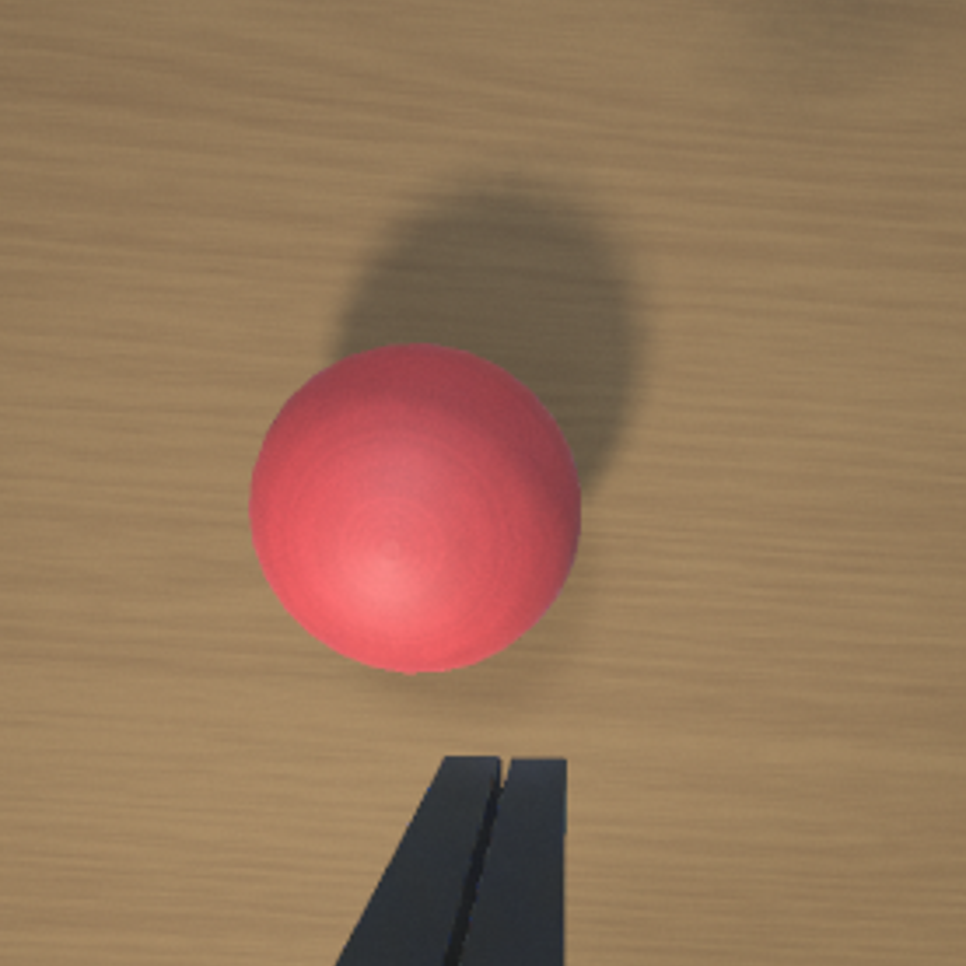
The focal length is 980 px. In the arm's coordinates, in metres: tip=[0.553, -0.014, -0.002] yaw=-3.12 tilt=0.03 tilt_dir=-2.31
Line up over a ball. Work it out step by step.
Ball: pixel (414, 509)
Where the gripper would land: (536, 587)
Gap right in the image ≈ -0.021 m
Gap up in the image ≈ 0.017 m
Image right, in the arm's axes = (cos(yaw), sin(yaw)) = (cos(-3.12), sin(-3.12)) = (-1.000, -0.022)
Image up, in the arm's axes = (-sin(yaw), cos(yaw)) = (0.022, -1.000)
Move = gap right × image right + gap up × image up = -0.021 × (-1.000, -0.022) + 0.017 × (0.022, -1.000) = (0.021, -0.017) m
Goal = tip + move = (0.553, -0.014) + (0.021, -0.017) = (0.574, -0.031) m
Length of the move = √(0.021² + (-0.017)²) = 0.027 m
Already lined up (within 0.02 m)? 0.027 ≥ 0.02, so no
